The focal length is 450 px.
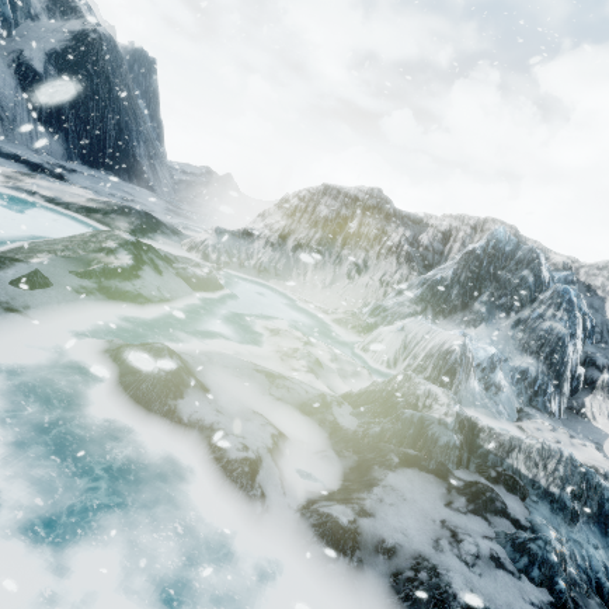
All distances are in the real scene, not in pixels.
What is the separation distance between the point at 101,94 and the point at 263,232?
22.5m

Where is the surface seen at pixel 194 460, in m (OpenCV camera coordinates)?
(-1.24, 1.71, 5.30)

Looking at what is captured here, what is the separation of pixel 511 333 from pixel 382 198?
8.71m

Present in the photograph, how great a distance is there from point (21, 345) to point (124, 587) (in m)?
3.73

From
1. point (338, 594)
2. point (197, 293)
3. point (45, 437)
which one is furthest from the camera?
point (197, 293)

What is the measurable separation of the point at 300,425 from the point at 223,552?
2643 mm

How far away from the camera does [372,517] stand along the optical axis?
5.06 m

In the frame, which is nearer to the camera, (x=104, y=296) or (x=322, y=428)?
(x=322, y=428)

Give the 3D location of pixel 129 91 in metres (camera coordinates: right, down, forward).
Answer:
(-14.73, -17.99, 35.48)

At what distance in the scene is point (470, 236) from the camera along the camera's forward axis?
21.0 m

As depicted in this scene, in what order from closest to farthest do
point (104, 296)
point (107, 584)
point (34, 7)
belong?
point (107, 584), point (104, 296), point (34, 7)

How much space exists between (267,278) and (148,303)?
806cm

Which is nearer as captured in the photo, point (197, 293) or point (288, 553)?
point (288, 553)

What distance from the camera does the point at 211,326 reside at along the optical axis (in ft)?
34.2

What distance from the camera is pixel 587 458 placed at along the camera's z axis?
10.6m

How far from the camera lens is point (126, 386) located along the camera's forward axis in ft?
19.2

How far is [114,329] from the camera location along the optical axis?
793cm

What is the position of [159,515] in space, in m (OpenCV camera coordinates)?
(-1.41, 2.00, 4.63)

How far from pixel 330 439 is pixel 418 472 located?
50.1 inches

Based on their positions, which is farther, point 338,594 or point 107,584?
point 338,594

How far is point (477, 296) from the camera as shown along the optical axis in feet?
53.1

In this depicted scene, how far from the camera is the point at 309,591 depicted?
4350 mm

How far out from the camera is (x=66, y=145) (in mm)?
28860
